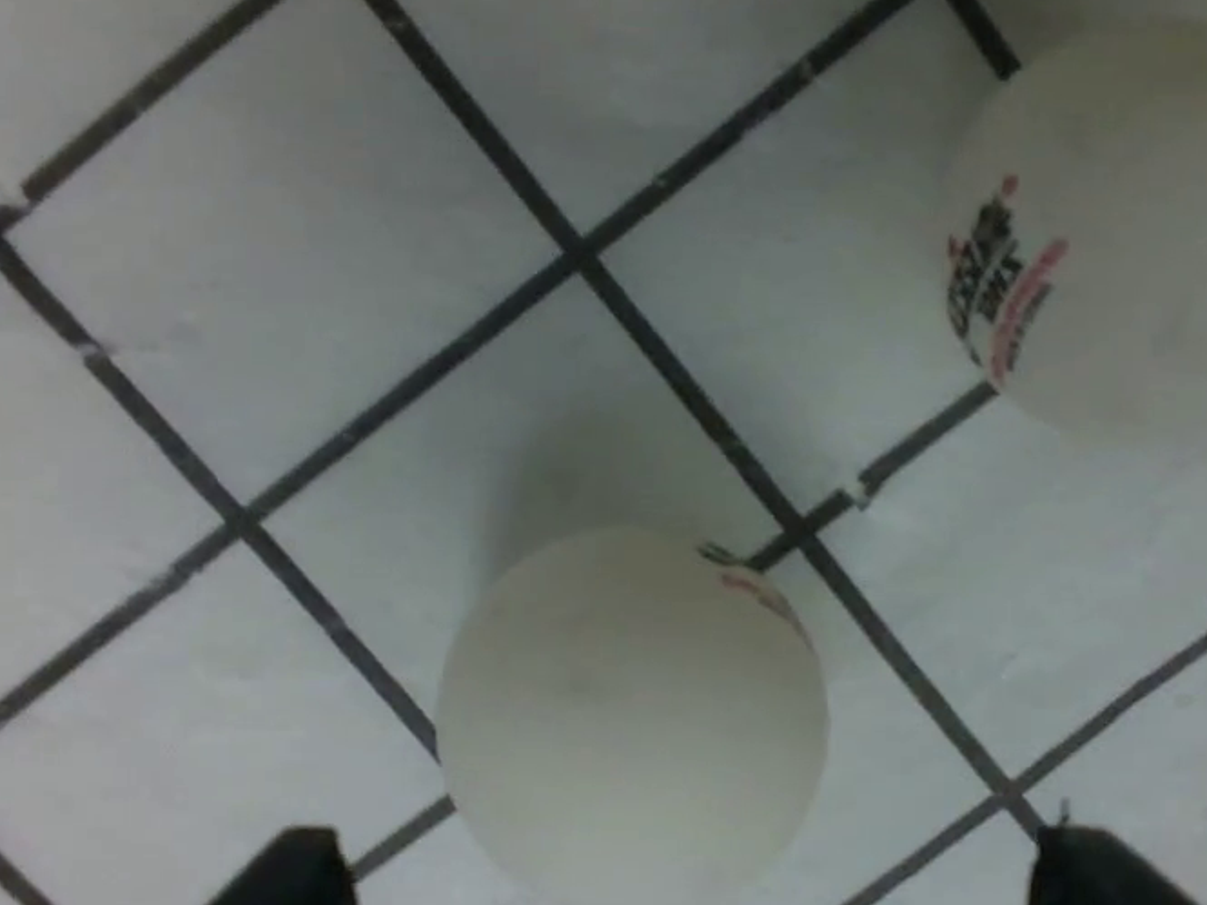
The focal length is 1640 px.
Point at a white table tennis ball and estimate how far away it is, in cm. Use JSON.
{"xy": [632, 717], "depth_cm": 15.3}
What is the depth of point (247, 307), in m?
0.173
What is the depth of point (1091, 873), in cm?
10.5
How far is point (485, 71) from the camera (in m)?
0.169
